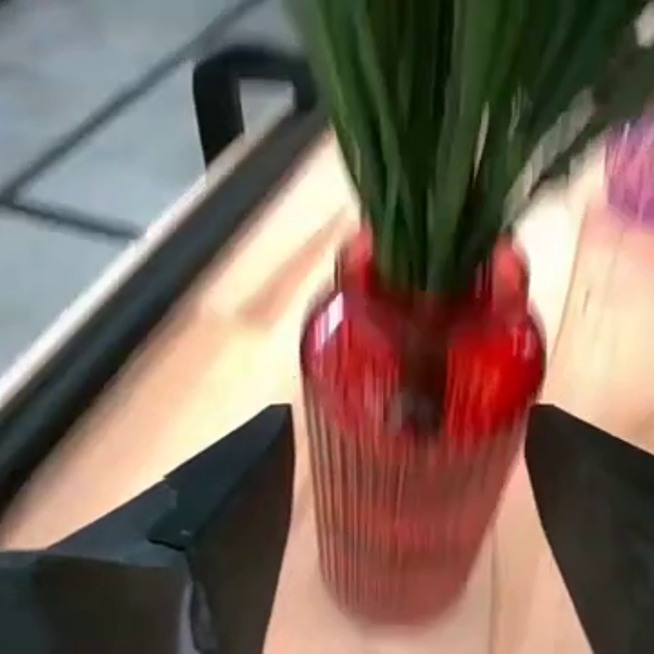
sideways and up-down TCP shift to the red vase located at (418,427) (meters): right: 0.001; up: 0.003
